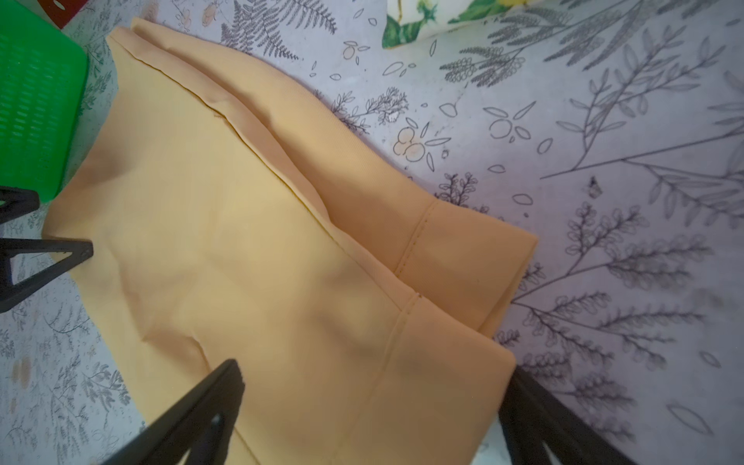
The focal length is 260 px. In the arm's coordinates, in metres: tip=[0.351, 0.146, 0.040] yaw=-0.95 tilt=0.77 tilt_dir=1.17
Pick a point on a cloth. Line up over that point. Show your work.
Cloth: pixel (259, 260)
Going straight down, the gripper lands at: (396, 356)
Offset right in the picture ≈ -0.079 m
Offset up in the picture ≈ 0.041 m
Picture right, in the arm's axes = (cos(yaw), sin(yaw)) = (cos(-0.95), sin(-0.95)) = (0.582, -0.813)
Picture up, in the arm's axes = (-sin(yaw), cos(yaw)) = (0.813, 0.582)
Move = offset right × picture right + offset up × picture up = -0.079 × (0.582, -0.813) + 0.041 × (0.813, 0.582) = (-0.013, 0.088) m
Target = tip + move = (0.351, 0.146) + (-0.013, 0.088) = (0.338, 0.234) m
Distance to move = √((-0.013)² + 0.088²) = 0.089 m
Already lined up (within 0.02 m)? 0.089 ≥ 0.02, so no
